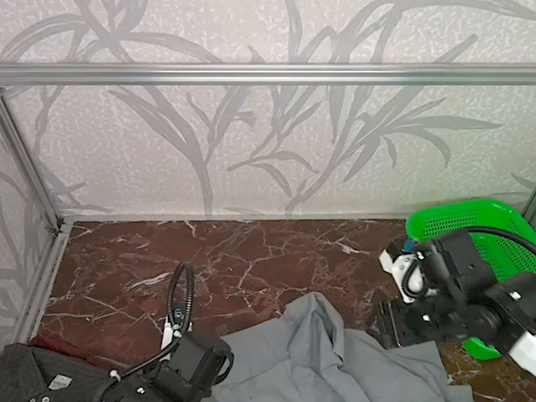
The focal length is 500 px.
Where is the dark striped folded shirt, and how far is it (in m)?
(17, 387), 0.887 m
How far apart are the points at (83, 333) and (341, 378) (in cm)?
54.5
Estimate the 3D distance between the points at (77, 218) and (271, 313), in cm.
58.6
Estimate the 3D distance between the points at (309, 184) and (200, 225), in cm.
28.9
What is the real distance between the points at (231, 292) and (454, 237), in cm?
61.8
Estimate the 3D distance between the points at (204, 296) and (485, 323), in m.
0.695
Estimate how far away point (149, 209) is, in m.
1.284
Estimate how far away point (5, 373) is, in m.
0.903
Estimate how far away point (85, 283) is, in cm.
112.7
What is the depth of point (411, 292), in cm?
66.8
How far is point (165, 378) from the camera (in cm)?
63.4
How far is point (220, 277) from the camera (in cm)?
113.8
